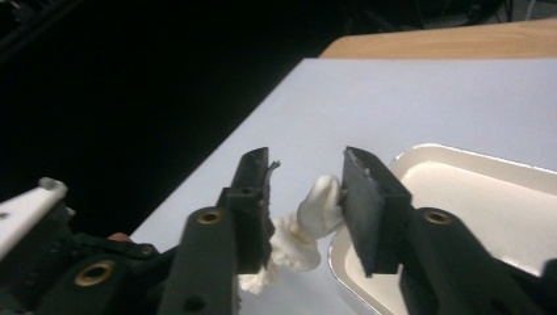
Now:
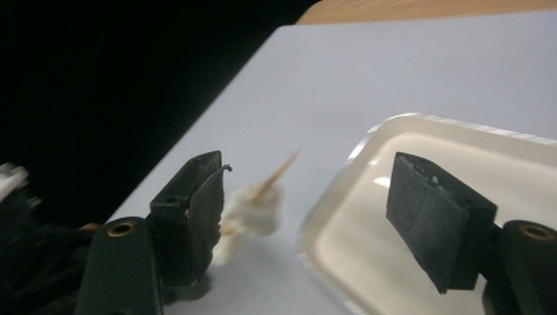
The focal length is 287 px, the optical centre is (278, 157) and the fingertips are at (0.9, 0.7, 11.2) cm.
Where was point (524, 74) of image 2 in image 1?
[535, 113]
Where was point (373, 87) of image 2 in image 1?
[397, 118]
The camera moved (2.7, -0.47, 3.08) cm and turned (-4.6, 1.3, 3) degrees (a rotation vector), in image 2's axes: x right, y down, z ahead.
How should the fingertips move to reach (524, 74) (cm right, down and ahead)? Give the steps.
Match in image 1: (535, 113)
Lens distortion: small
Without the rotation = (535, 113) rotated by (4.6, -1.3, -3) degrees = (525, 77)
Parallax in y = 77 - 74 = 3 px, too small to triangulate
Depth by eye ≈ 22.2 cm
Right of the camera ≈ 19.3 cm
Down from the camera ≈ -6.5 cm
From the fingertips = (right, down, depth) - fingertips = (19.3, -6.5, 22.2) - (0.9, 0.7, 11.2) = (18.4, -7.2, 11.0) cm
Between the fingers? no
